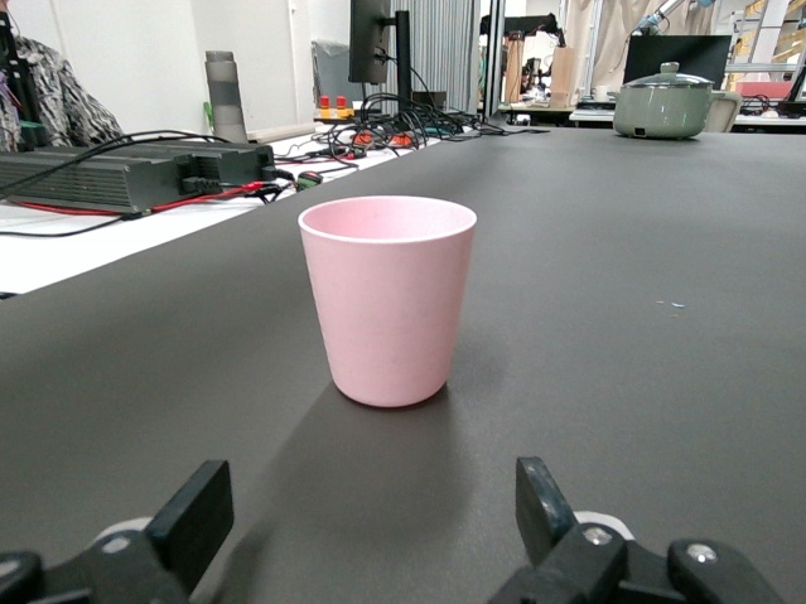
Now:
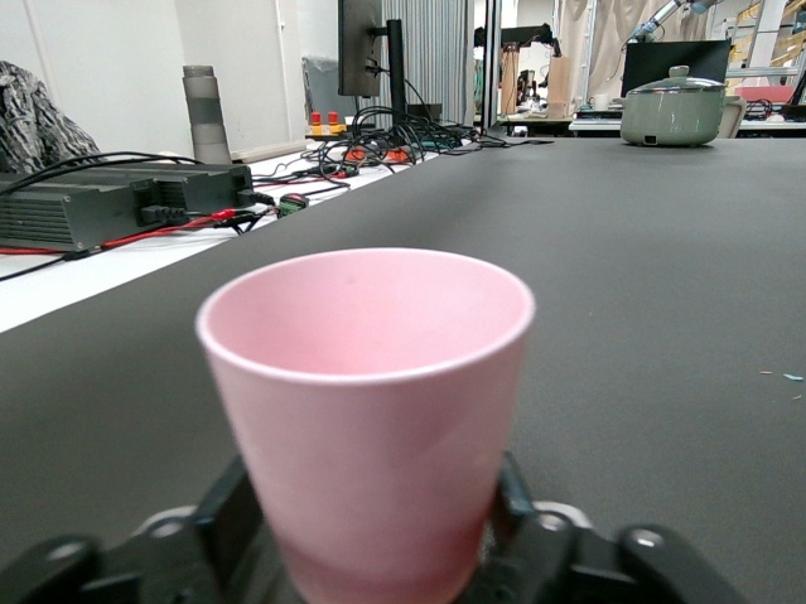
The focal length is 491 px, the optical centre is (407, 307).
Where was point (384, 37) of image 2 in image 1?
[392, 27]
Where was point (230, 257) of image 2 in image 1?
[261, 221]
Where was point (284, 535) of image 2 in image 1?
[336, 344]
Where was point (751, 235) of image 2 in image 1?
[696, 214]
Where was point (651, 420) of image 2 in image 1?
[572, 325]
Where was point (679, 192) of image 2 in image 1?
[650, 179]
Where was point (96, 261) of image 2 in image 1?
[149, 221]
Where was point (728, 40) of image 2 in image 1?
[734, 34]
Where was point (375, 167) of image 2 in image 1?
[381, 150]
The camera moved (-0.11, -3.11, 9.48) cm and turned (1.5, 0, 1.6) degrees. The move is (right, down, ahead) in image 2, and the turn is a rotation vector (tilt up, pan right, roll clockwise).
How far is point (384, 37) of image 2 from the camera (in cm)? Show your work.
In image 1: (392, 27)
Lens distortion: small
With the camera's turn undone = (392, 27) rotated by (-1.5, 0, -1.6) degrees = (385, 44)
Disparity in y = 44 - 37 = 7 px, too small to triangulate
Estimated depth ≈ 135.1 cm
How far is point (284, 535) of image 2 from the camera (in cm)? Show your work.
In image 1: (336, 344)
Lens distortion: small
With the camera's turn undone = (336, 344) rotated by (-1.5, 0, -1.6) degrees = (337, 359)
Disparity in y = 359 - 535 = -176 px
Pixels from centre = 359 - 307 = 52 px
Depth = (focal length * move down - pixels from centre * move ahead) / disparity = (491 * (-3.11) - 52 * 9.48) / (-176) = (-1527.01 - 492.96) / (-176) = -2019.97 / (-176) = 11.5 cm
